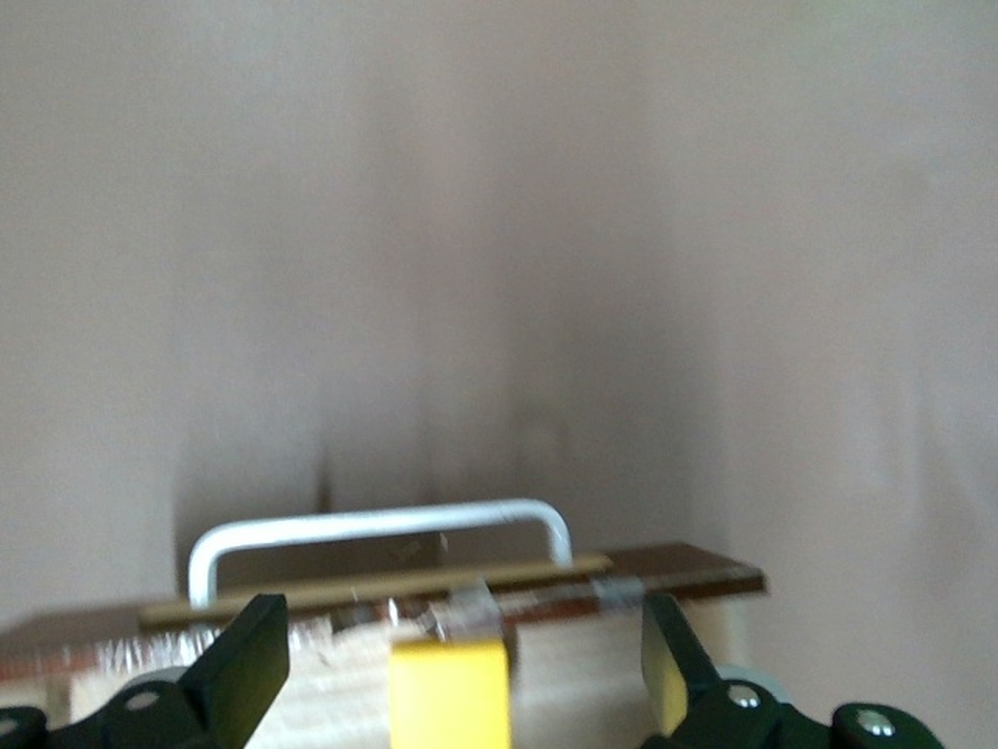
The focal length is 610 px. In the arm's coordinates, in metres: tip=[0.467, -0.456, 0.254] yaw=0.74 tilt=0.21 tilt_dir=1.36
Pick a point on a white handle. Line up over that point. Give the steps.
White handle: pixel (340, 526)
Where the gripper would land: (427, 483)
Offset right in the picture ≈ -0.051 m
Offset up in the picture ≈ -0.009 m
Picture right, in the arm's axes = (cos(yaw), sin(yaw)) = (cos(0.74), sin(0.74)) = (0.738, 0.674)
Picture up, in the arm's axes = (-sin(yaw), cos(yaw)) = (-0.674, 0.738)
Move = offset right × picture right + offset up × picture up = -0.051 × (0.738, 0.674) + (-0.009) × (-0.674, 0.738) = (-0.032, -0.041) m
New position = tip + move = (0.467, -0.456) + (-0.032, -0.041) = (0.435, -0.497) m
Distance to move = √((-0.032)² + (-0.041)²) = 0.052 m
Lined up before moving (within 0.02 m)? 0.052 ≥ 0.02, so no
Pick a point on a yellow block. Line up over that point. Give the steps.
Yellow block: pixel (448, 687)
Where the gripper would land: (427, 483)
Offset right in the picture ≈ 0.000 m
Offset up in the picture ≈ -0.065 m
Picture right, in the arm's axes = (cos(yaw), sin(yaw)) = (cos(0.74), sin(0.74)) = (0.738, 0.674)
Picture up, in the arm's axes = (-sin(yaw), cos(yaw)) = (-0.674, 0.738)
Move = offset right × picture right + offset up × picture up = 0.000 × (0.738, 0.674) + (-0.065) × (-0.674, 0.738) = (0.044, -0.048) m
New position = tip + move = (0.467, -0.456) + (0.044, -0.048) = (0.511, -0.504) m
Distance to move = √(0.044² + (-0.048)²) = 0.065 m
Lined up before moving (within 0.02 m)? 0.065 ≥ 0.02, so no
